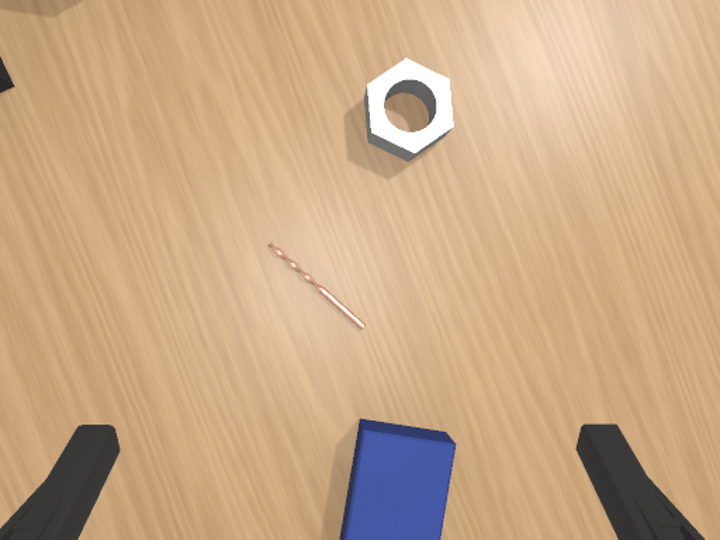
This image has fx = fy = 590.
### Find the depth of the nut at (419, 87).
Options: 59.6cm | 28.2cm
28.2cm

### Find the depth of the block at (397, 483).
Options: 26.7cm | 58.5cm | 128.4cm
26.7cm

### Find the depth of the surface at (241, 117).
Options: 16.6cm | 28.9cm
28.9cm

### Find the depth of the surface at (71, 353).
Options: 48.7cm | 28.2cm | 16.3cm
28.2cm

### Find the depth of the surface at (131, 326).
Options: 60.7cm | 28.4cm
28.4cm

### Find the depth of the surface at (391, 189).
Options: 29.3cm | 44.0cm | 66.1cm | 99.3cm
29.3cm

